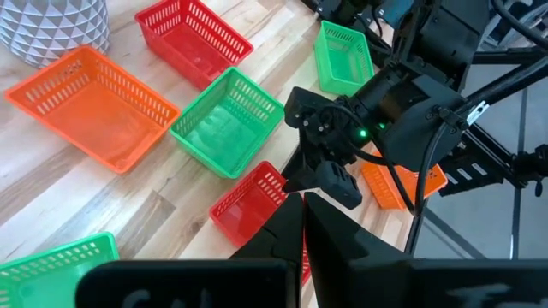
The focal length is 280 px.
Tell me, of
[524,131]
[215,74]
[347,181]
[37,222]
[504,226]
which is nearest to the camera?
[347,181]

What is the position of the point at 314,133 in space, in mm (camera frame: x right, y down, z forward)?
(43, -26, 313)

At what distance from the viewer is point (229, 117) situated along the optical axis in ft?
1.53

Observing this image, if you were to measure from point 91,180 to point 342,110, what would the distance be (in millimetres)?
324

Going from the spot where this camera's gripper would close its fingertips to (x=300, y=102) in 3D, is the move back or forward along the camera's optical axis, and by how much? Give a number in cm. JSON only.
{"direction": "forward", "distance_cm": 19.2}

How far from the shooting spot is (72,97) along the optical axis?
37.6 centimetres

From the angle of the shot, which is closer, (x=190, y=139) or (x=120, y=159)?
(x=120, y=159)

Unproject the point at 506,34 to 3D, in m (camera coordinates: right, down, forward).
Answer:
(1.612, -0.859, 1.927)

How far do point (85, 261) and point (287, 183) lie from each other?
10.11 inches

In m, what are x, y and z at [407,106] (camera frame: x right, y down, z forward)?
(0.113, -0.044, 0.240)

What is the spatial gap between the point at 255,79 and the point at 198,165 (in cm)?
20.8

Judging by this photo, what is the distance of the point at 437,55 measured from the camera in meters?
0.26

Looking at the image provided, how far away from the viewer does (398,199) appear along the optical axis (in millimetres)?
498

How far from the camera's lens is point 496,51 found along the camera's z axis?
1.860 ft

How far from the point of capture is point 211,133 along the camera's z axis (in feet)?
1.45

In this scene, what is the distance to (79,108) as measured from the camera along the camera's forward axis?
0.38m

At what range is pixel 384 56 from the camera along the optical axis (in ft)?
2.22

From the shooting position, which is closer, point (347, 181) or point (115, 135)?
point (347, 181)

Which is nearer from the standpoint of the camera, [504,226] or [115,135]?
[115,135]

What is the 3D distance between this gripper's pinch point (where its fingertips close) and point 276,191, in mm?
321

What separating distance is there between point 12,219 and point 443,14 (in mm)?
498

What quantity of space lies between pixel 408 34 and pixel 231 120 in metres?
0.29

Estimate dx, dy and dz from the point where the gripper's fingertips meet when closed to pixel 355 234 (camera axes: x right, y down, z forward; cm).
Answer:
(1.0, 0.1, -4.0)

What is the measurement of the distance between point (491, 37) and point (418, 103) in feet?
7.86

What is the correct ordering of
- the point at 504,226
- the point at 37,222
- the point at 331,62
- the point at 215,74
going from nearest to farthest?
1. the point at 37,222
2. the point at 215,74
3. the point at 331,62
4. the point at 504,226

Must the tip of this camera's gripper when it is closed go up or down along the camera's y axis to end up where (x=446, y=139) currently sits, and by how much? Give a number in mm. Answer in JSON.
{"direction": "up", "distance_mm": 34}

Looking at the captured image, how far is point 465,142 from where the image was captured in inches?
28.72
